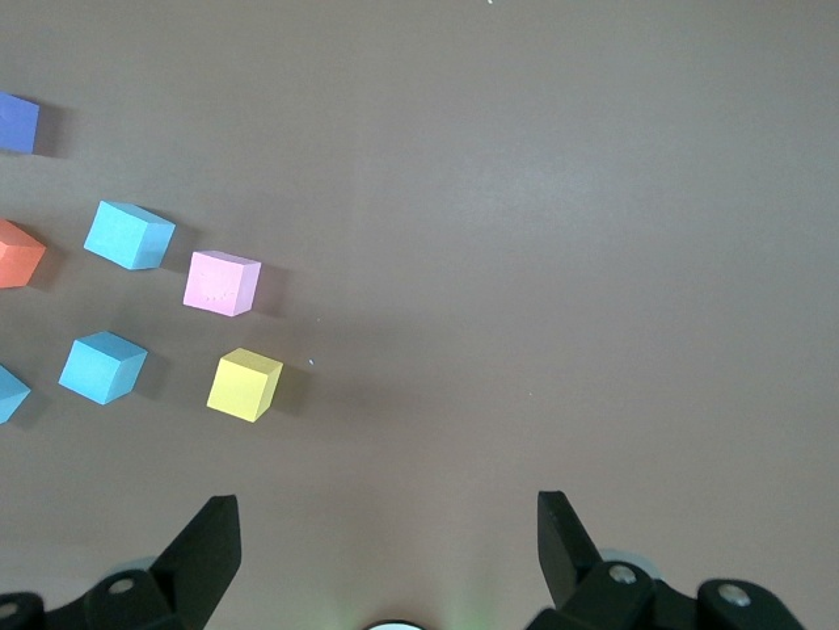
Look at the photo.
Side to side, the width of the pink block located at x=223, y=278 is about 0.08 m.
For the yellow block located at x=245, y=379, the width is 0.07 m.
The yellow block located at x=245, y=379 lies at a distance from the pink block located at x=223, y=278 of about 0.12 m.
